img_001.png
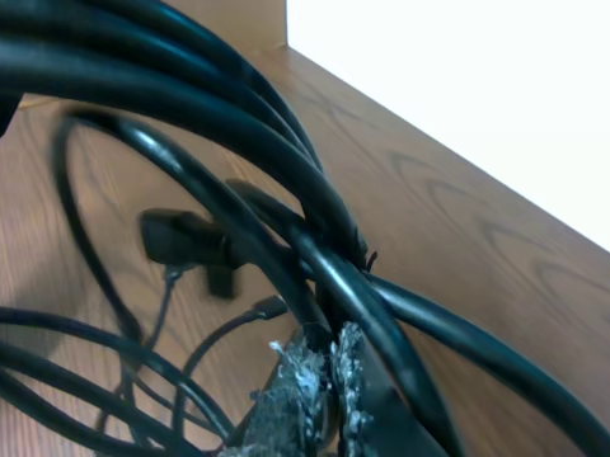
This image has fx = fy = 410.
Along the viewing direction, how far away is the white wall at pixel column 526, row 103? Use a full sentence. The camera is separated from the white wall at pixel column 526, row 103 by 577 millimeters.
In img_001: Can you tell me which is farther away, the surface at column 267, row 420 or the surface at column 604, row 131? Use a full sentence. Seen from the camera, of the surface at column 267, row 420 and the surface at column 604, row 131 the further one is the surface at column 604, row 131.
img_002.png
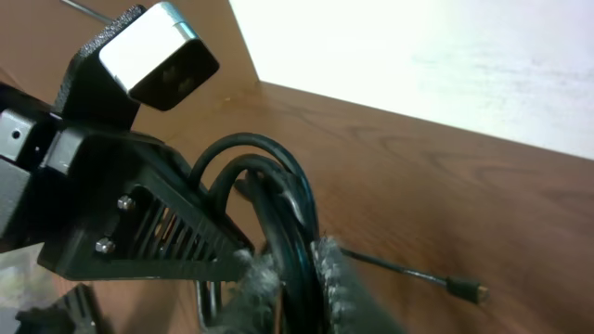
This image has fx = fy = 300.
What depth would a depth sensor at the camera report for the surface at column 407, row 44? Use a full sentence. The surface at column 407, row 44 appears at a camera distance of 607 millimeters.
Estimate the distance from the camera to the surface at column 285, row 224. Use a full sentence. The depth of the surface at column 285, row 224 is 101 millimeters.
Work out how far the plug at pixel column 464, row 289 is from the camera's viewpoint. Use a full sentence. The image puts the plug at pixel column 464, row 289 at a depth of 400 millimeters.
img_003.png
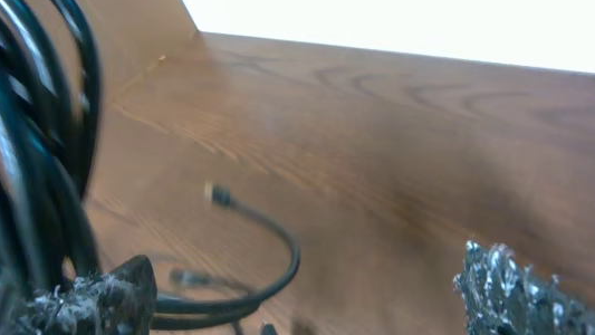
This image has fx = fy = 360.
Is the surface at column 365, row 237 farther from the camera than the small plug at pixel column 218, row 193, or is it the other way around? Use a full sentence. Of the surface at column 365, row 237 and the small plug at pixel column 218, row 193, the one with the larger depth is the small plug at pixel column 218, row 193.
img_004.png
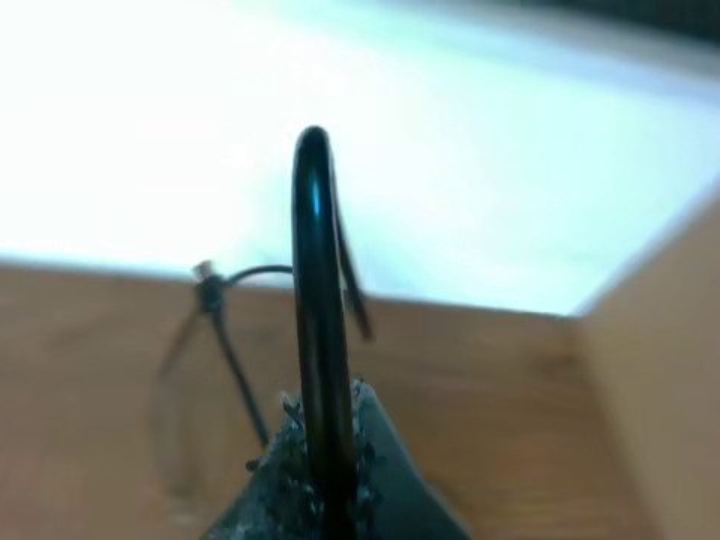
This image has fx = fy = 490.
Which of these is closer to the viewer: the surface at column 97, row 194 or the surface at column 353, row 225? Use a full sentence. Measured from the camera, the closer of the surface at column 97, row 194 and the surface at column 353, row 225 is the surface at column 97, row 194.
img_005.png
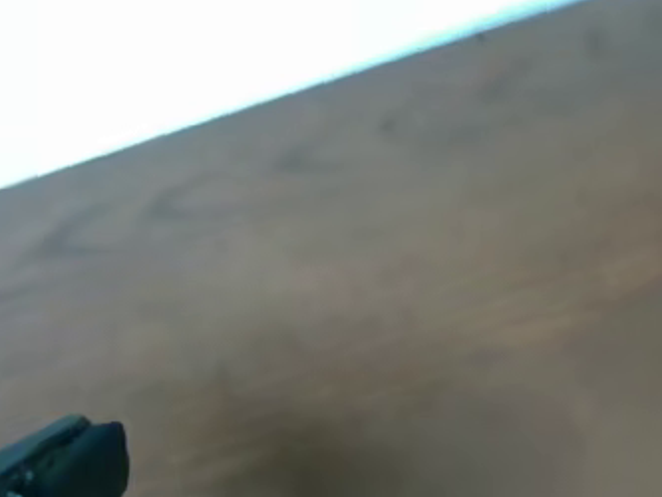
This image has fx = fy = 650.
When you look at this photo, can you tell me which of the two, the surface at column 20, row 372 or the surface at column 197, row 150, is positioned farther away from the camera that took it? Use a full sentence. In this photo, of the surface at column 20, row 372 and the surface at column 197, row 150, the more distant one is the surface at column 197, row 150.
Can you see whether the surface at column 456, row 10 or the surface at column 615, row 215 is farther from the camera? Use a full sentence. Between the surface at column 456, row 10 and the surface at column 615, row 215, the object deeper in the scene is the surface at column 456, row 10.
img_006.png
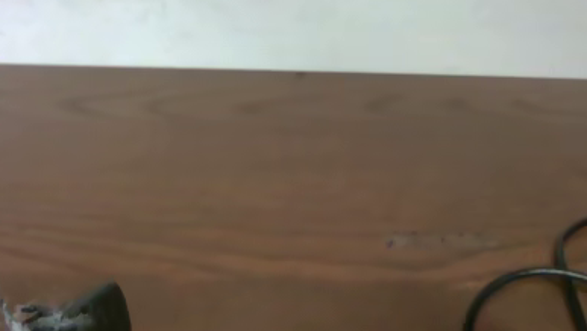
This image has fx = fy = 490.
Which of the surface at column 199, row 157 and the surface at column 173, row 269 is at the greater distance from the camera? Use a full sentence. Between the surface at column 199, row 157 and the surface at column 173, row 269, the one lying at greater depth is the surface at column 199, row 157.
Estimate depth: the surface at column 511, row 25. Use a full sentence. The surface at column 511, row 25 appears at a camera distance of 565 millimeters.
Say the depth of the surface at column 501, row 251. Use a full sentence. The camera sees the surface at column 501, row 251 at a depth of 342 millimeters.
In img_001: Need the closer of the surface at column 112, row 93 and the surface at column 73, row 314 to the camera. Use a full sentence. Comparing the surface at column 112, row 93 and the surface at column 73, row 314, the smaller distance from the camera belongs to the surface at column 112, row 93.
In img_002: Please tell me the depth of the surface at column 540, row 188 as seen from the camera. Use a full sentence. In camera coordinates, the surface at column 540, row 188 has a depth of 483 millimeters.
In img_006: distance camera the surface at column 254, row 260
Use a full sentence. The depth of the surface at column 254, row 260 is 355 millimeters.
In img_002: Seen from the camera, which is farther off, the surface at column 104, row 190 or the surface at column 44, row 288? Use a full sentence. As for the surface at column 104, row 190 and the surface at column 44, row 288, the farther away is the surface at column 44, row 288.
